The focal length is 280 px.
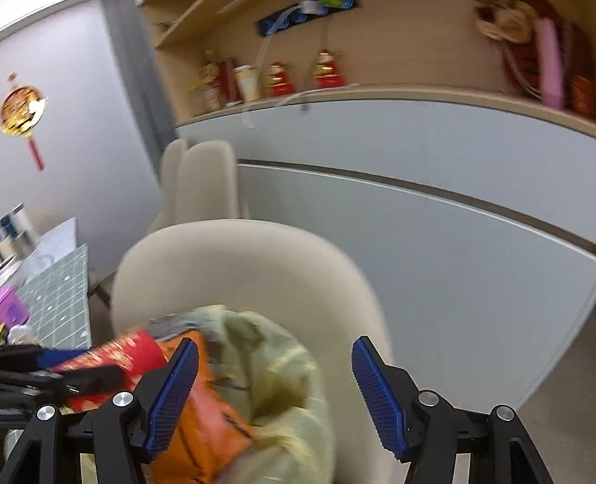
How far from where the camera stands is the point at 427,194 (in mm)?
552

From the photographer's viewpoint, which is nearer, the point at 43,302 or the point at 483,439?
the point at 483,439

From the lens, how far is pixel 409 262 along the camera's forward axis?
0.669 metres

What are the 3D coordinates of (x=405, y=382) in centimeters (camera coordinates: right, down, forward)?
(3.7, 4.6, 8.3)

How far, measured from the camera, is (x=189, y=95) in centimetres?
127.2

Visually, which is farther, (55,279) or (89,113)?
(89,113)

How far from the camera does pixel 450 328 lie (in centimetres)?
65.0

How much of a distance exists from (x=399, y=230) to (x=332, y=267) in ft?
1.530

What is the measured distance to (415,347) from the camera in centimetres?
78.7

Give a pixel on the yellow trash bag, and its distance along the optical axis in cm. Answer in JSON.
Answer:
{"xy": [284, 426], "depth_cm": 16.6}

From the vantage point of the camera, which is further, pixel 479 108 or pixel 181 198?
pixel 181 198

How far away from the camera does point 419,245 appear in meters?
0.622

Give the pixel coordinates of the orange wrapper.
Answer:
[205, 440]

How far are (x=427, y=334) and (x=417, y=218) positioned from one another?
356 mm

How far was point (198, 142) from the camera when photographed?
1194mm

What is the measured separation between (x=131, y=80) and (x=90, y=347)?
6.246 ft

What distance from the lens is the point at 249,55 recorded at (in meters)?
1.065

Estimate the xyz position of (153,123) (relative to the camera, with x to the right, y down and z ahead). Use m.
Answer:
(-0.901, -0.789, 1.542)

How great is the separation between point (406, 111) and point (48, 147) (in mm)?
2250
